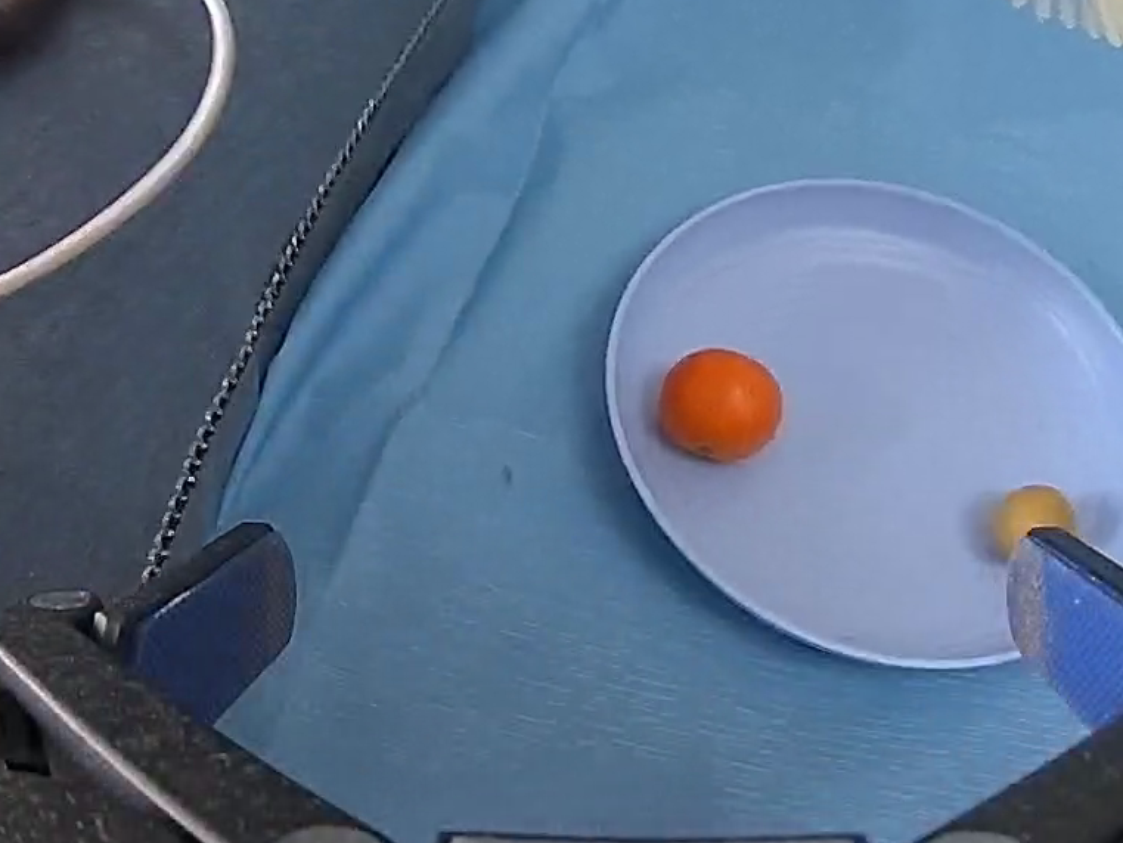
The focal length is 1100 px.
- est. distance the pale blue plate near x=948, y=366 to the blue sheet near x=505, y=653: 18.4 centimeters.
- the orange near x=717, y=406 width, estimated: 3.8 centimeters.
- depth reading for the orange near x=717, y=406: 33.0 centimeters.
